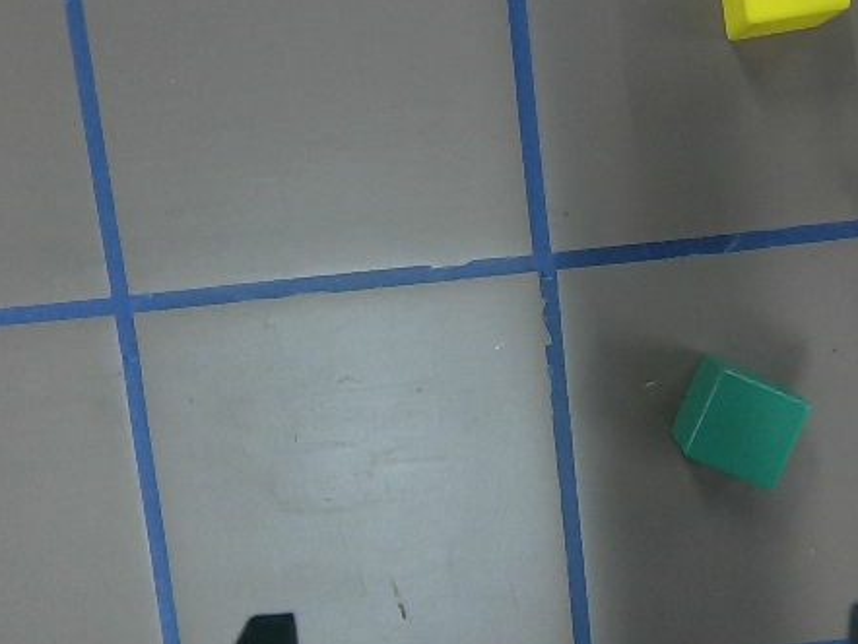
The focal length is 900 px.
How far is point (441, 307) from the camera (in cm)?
50.2
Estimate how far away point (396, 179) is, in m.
0.49
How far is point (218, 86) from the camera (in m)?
0.49
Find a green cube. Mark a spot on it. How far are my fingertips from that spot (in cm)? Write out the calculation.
Where the fingertips would meet: pixel (566, 628), depth ≈ 16.0 cm
Green cube: pixel (738, 423), depth ≈ 45.2 cm
Ahead = object depth - fingertip depth = 45.2 - 16.0 = 29.2 cm
Right of the fingertips ≈ 10.9 cm
Down from the fingertips ≈ 0.2 cm
Total distance = sqrt(ahead^2 + right^2 + down^2) = sqrt(29.2^2 + 10.9^2 + 0.2^2) = 31.2 cm
